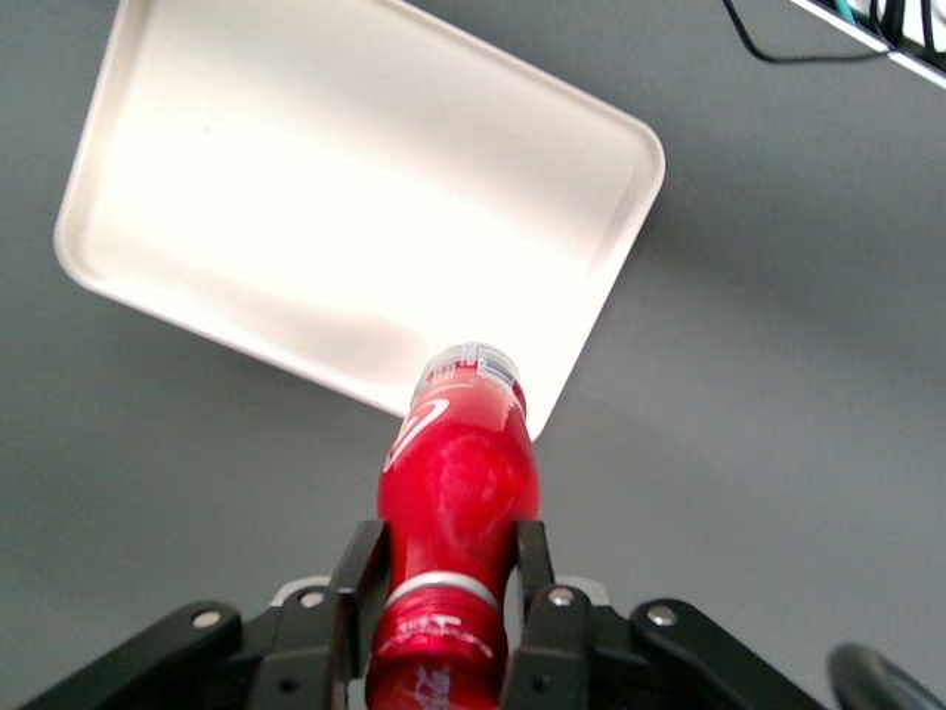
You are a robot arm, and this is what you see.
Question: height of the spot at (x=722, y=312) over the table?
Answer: about 0 mm

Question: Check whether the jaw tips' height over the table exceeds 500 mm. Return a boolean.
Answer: false

